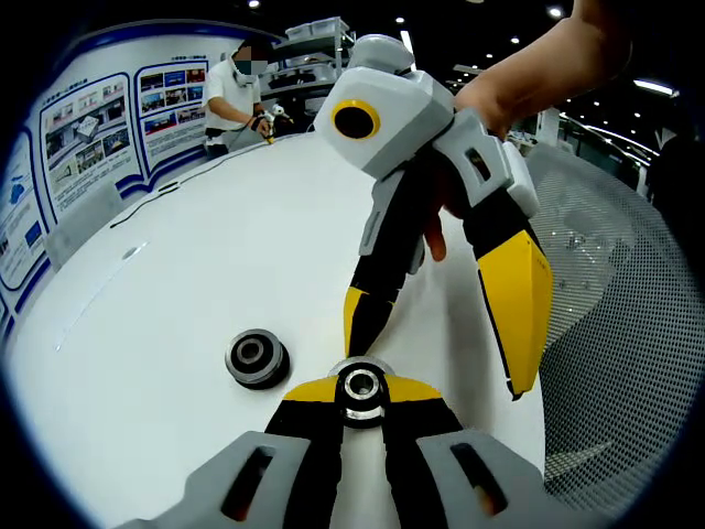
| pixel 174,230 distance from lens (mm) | 327 |
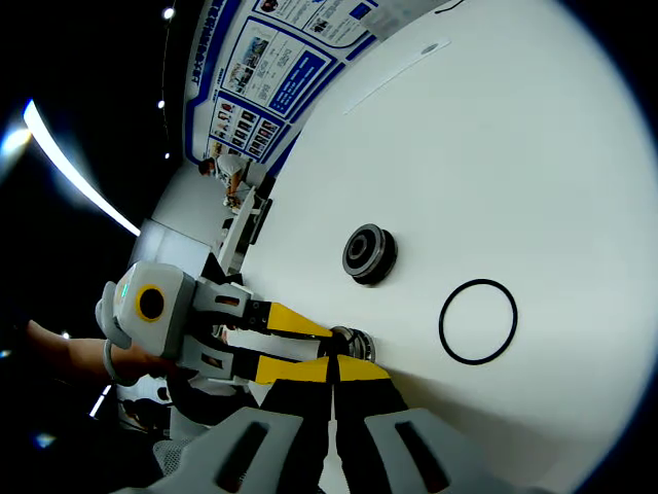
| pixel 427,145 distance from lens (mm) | 163 |
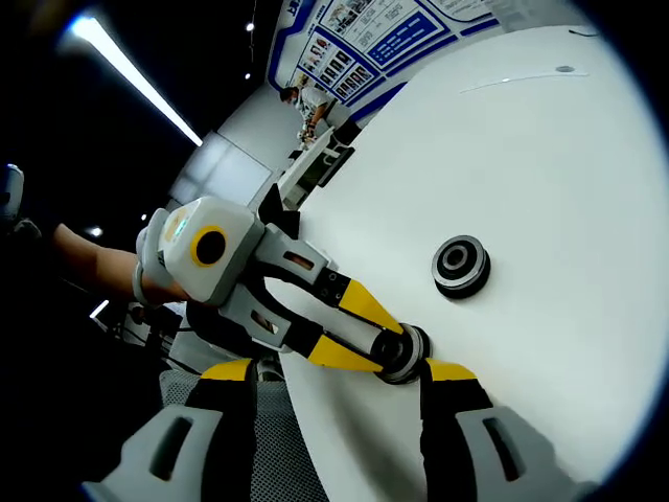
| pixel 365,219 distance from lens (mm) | 309 |
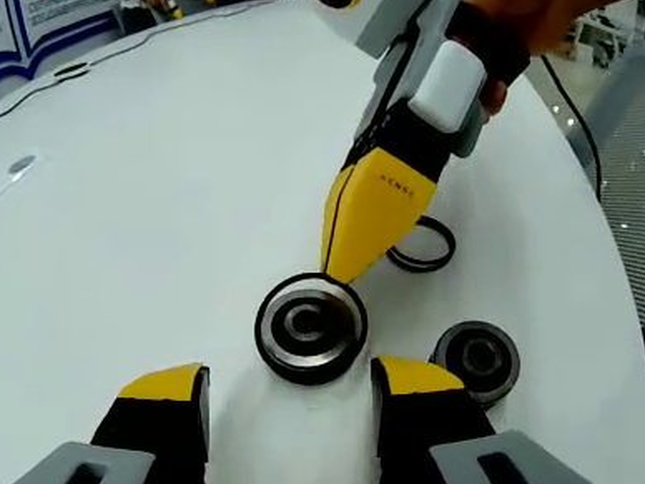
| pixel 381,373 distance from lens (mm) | 109 |
